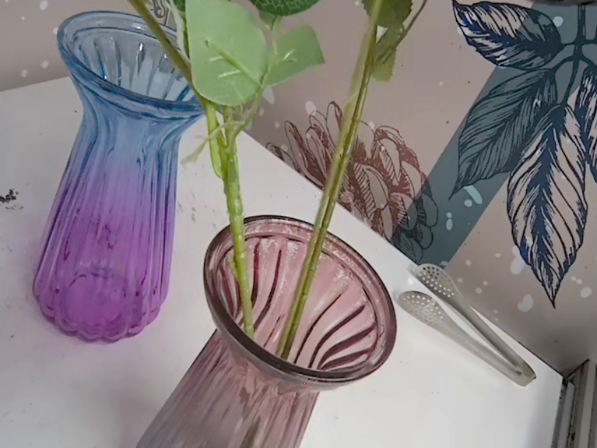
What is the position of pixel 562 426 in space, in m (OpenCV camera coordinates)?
(0.307, 0.220, 0.589)

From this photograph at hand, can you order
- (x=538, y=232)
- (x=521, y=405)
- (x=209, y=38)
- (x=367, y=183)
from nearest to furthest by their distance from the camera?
(x=209, y=38) < (x=521, y=405) < (x=538, y=232) < (x=367, y=183)

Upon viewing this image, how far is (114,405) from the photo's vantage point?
0.40 m

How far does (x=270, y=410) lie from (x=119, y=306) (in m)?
0.19

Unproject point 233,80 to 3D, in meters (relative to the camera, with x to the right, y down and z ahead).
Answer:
(-0.024, -0.050, 0.202)

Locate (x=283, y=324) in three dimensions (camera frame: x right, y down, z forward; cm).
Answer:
(-0.8, 5.1, 27.9)

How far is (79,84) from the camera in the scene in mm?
308

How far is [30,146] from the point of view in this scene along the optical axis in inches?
22.43

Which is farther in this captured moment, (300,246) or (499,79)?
(499,79)

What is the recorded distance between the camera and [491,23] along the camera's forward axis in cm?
59.3

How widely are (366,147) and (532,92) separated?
22.2 cm

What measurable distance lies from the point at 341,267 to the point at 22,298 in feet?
0.97

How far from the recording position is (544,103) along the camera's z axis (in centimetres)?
59.3

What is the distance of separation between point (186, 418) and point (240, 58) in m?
0.19

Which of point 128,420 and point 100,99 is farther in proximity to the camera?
point 128,420

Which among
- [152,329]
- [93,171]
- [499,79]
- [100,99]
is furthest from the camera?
[499,79]

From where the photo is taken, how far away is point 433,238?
0.73 meters

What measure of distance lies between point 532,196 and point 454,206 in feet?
0.32

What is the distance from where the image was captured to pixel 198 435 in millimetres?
284

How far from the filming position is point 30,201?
51.5 centimetres

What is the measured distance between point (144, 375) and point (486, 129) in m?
0.47

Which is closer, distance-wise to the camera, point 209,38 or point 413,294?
point 209,38

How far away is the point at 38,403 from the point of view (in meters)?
0.38
